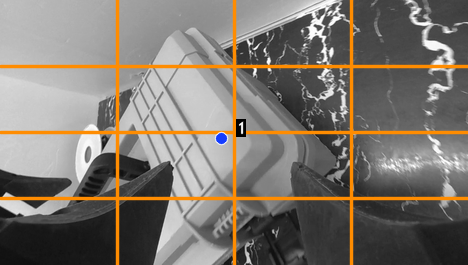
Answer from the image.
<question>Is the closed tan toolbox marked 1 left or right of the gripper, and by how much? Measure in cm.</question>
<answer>left by 0.9cm</answer>
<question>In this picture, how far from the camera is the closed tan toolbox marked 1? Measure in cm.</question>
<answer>approximately 21.0cm</answer>
